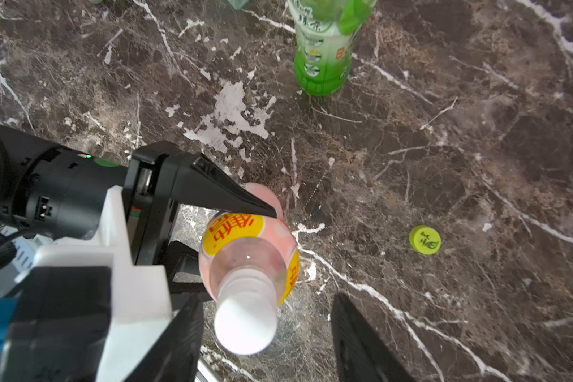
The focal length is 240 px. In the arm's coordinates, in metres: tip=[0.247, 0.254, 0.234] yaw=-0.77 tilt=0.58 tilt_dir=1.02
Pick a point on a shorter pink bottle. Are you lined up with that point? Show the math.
Shorter pink bottle: pixel (248, 249)
Where the gripper would land: (275, 282)
Error right in the image ≈ -0.019 m
Error up in the image ≈ 0.012 m
Image right, in the arm's axes = (cos(yaw), sin(yaw)) = (cos(-0.77), sin(-0.77)) = (0.718, -0.696)
Image up, in the arm's axes = (-sin(yaw), cos(yaw)) = (0.696, 0.718)
Move = error right · image right + error up · image up = -0.019 · (0.718, -0.696) + 0.012 · (0.696, 0.718) = (-0.005, 0.022) m
New position = tip + move = (0.247, 0.254) + (-0.005, 0.022) = (0.242, 0.276) m
Distance to move = √((-0.005)² + 0.022²) = 0.023 m
Lined up (within 0.02 m)? 0.023 ≥ 0.02, so no
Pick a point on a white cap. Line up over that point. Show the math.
White cap: pixel (245, 323)
Where the gripper would land: (275, 282)
Error right in the image ≈ -0.013 m
Error up in the image ≈ -0.013 m
Image right, in the arm's axes = (cos(yaw), sin(yaw)) = (cos(-0.77), sin(-0.77)) = (0.718, -0.696)
Image up, in the arm's axes = (-sin(yaw), cos(yaw)) = (0.696, 0.718)
Move = error right · image right + error up · image up = -0.013 · (0.718, -0.696) + (-0.013) · (0.696, 0.718) = (-0.018, 0.000) m
New position = tip + move = (0.247, 0.254) + (-0.018, 0.000) = (0.229, 0.254) m
Distance to move = √((-0.018)² + 0.000²) = 0.018 m
Lined up before moving (within 0.02 m)? 0.018 < 0.02, so yes
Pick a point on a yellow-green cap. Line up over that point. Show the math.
Yellow-green cap: pixel (423, 237)
Where the gripper would land: (275, 282)
Error right in the image ≈ 0.154 m
Error up in the image ≈ -0.002 m
Image right, in the arm's axes = (cos(yaw), sin(yaw)) = (cos(-0.77), sin(-0.77)) = (0.718, -0.696)
Image up, in the arm's axes = (-sin(yaw), cos(yaw)) = (0.696, 0.718)
Move = error right · image right + error up · image up = 0.154 · (0.718, -0.696) + (-0.002) · (0.696, 0.718) = (0.109, -0.109) m
New position = tip + move = (0.247, 0.254) + (0.109, -0.109) = (0.356, 0.145) m
Distance to move = √(0.109² + (-0.109)²) = 0.154 m
Lined up before moving (within 0.02 m)? 0.154 ≥ 0.02, so no
